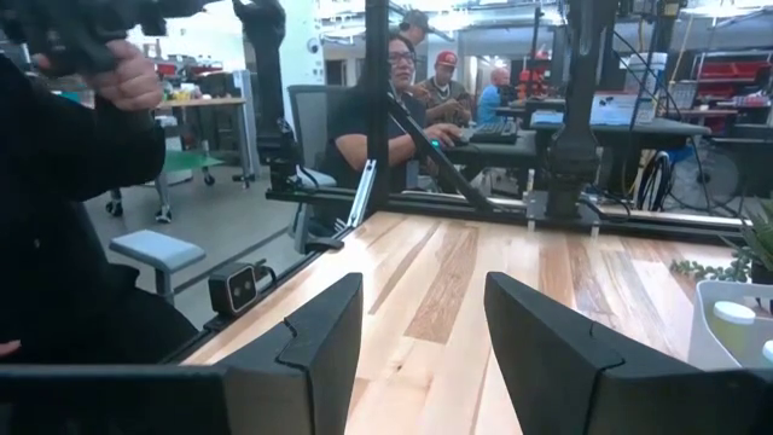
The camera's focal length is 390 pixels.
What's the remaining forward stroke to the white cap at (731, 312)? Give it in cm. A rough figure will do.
Close to 18cm.

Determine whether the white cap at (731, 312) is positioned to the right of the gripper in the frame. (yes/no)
yes

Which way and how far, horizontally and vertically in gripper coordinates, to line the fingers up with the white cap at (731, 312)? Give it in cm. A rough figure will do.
The gripper should go 27cm to the right and 13cm down.

